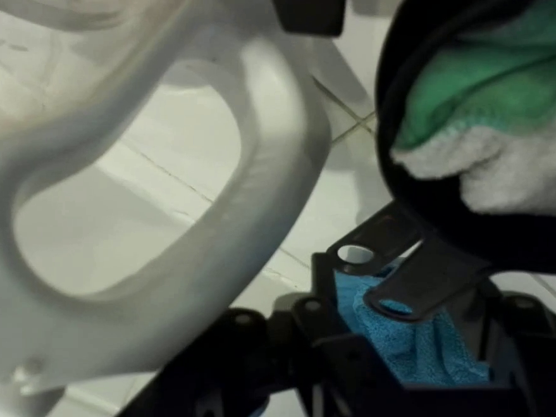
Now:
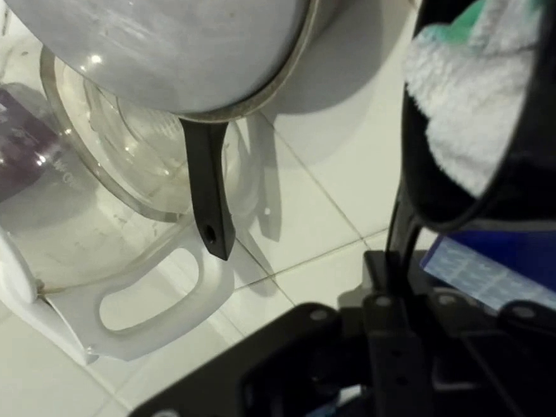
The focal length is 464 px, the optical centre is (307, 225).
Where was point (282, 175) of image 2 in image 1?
out of view
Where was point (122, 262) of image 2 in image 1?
[75, 111]
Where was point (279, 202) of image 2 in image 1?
out of view
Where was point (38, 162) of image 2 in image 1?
out of view
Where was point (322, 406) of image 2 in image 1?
on the gripper
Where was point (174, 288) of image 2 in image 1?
[172, 219]
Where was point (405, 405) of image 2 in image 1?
on the gripper
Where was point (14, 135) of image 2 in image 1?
out of view
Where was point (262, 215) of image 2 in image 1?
out of view
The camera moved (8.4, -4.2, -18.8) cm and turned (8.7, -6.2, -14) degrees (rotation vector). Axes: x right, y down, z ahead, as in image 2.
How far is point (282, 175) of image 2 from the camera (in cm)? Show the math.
Same point in image 1: out of view, so can't triangulate
Estimated depth ~ 30.5 cm
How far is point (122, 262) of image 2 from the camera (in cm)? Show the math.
Same point in image 1: (75, 111)
Lens distortion: small
Corrected for the turn = (75, 111) rotated by (-8.7, 6.2, 14) degrees = (164, 144)
Parallax in y = 144 - 262 = -118 px
Pixels from centre = 144 - 225 = -81 px
Depth = (focal length * move down - pixels from centre * move ahead) / parallax = (464 * (-4.2) - (-81) * (-18.8)) / (-118) = (-1948.8 - 1522.8) / (-118) = -3471.6 / (-118) = 29.4 cm
